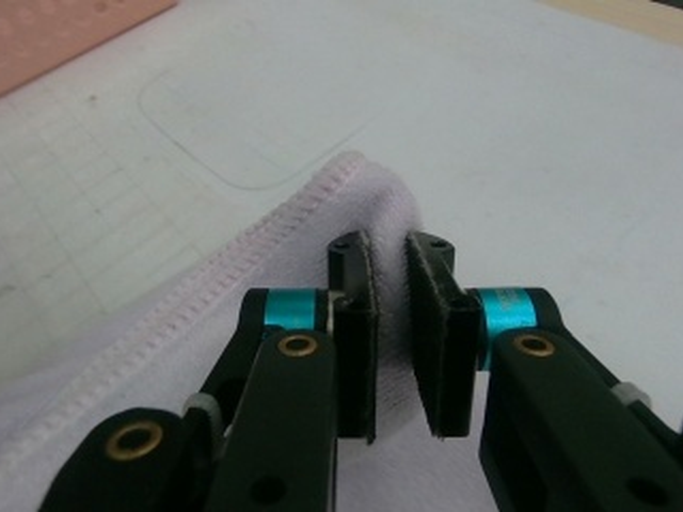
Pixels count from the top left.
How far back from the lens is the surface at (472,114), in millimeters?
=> 244 millimeters
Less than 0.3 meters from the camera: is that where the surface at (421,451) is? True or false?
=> true
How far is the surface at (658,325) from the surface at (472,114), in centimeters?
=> 13.4 centimeters
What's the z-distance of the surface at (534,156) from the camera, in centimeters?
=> 22.0 centimeters
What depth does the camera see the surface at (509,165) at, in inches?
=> 8.6 inches
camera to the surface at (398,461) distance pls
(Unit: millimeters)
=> 152 millimeters
